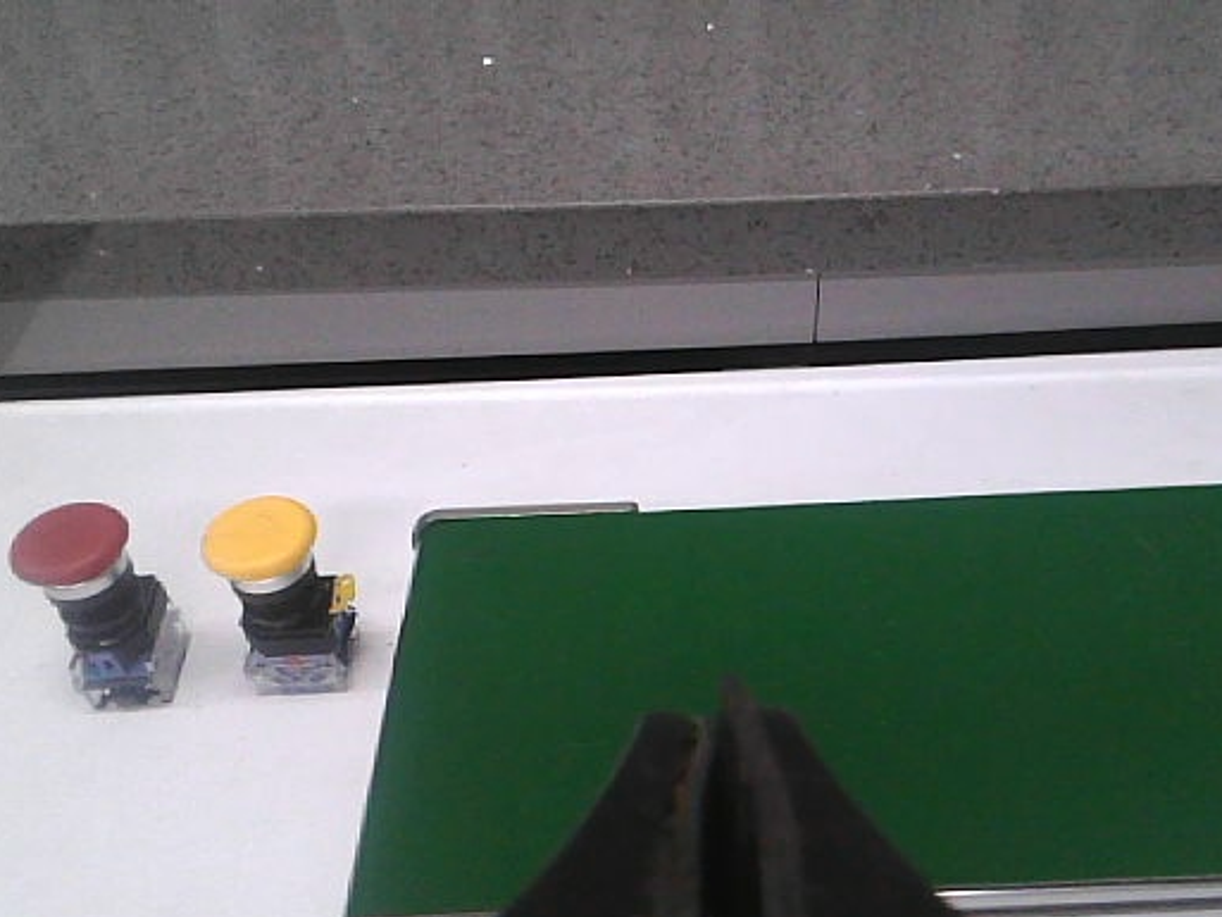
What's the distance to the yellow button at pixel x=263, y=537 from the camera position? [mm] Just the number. 403
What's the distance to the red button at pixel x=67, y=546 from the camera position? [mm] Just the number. 400
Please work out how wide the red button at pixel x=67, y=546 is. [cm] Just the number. 3.7
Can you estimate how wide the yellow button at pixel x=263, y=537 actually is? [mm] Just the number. 36
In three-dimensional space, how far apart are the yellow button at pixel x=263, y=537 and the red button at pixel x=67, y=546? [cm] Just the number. 6.4
